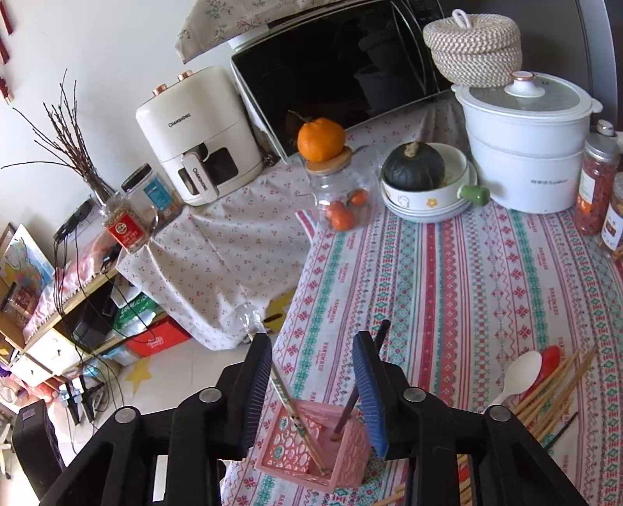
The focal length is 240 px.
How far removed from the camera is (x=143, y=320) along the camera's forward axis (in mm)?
752

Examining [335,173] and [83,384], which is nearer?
[335,173]

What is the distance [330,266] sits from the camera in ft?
1.585

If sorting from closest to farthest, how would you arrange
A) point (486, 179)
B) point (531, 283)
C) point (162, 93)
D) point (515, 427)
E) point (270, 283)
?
point (515, 427)
point (531, 283)
point (486, 179)
point (162, 93)
point (270, 283)

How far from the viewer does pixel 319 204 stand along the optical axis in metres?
0.514

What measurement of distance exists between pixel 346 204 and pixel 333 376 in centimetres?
32.5

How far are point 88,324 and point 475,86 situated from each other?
126.5 centimetres

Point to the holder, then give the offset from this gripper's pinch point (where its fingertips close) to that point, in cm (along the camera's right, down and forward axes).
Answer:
(352, 459), offset (3.5, 14.5, 8.8)

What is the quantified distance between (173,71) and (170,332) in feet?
2.876

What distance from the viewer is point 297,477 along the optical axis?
195 millimetres

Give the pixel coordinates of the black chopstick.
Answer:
(348, 407)

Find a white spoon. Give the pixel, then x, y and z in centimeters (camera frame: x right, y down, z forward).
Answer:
(517, 377), at (22.3, 12.6, 23.6)

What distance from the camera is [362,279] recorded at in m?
0.440

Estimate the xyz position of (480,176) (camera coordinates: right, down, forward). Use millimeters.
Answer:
(285, -146, 414)

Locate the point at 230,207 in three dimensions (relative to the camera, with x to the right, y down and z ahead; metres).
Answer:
(-0.195, -0.128, 0.655)

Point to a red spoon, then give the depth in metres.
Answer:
[549, 362], 0.227 metres

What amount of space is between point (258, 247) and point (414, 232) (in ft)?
1.377

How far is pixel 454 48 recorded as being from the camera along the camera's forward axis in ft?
0.981

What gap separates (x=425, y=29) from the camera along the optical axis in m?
0.336

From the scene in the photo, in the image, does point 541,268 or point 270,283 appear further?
point 270,283

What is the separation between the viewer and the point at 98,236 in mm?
786
